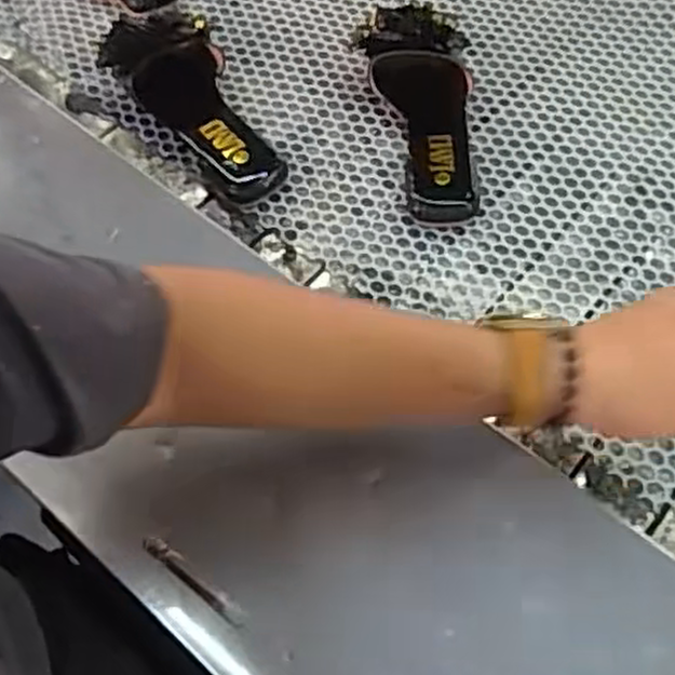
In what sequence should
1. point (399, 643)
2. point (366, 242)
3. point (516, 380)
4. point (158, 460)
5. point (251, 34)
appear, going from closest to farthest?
point (516, 380) < point (399, 643) < point (158, 460) < point (366, 242) < point (251, 34)

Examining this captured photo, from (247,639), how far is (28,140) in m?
0.48

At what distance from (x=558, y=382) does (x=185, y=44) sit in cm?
48.8

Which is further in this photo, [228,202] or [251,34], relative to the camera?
[251,34]

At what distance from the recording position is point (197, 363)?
1.592 ft

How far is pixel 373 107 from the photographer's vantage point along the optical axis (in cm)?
76.4

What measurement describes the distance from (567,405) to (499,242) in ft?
0.86

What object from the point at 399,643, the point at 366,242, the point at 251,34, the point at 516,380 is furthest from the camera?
the point at 251,34

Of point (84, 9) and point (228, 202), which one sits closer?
point (228, 202)

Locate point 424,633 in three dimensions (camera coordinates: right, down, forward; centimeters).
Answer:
(5.6, 18.9, 50.9)

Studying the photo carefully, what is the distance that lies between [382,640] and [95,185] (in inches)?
18.05

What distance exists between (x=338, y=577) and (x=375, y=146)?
39.9 cm

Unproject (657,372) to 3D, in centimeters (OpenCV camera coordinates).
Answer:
(18.4, 2.0, 45.3)

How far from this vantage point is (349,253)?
26.83 inches

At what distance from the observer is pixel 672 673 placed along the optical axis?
465 millimetres

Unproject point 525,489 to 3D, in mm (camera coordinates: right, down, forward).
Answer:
(126, 102, 529)

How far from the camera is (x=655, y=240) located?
0.67 m

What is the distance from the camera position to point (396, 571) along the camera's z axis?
529mm

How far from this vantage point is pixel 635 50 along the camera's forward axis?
0.79 m

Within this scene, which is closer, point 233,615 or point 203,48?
point 233,615

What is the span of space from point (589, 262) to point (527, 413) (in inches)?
9.91

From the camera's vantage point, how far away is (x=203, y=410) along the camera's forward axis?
0.49 m

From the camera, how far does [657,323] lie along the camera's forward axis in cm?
46.9
